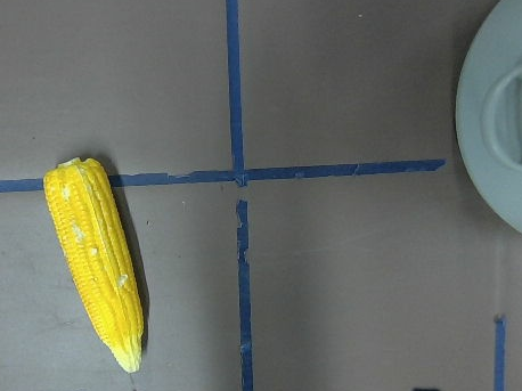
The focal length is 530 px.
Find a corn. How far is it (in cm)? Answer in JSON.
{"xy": [80, 200], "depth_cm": 40.8}
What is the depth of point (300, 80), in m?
0.46
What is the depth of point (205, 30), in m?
0.45
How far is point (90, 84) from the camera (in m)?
0.45
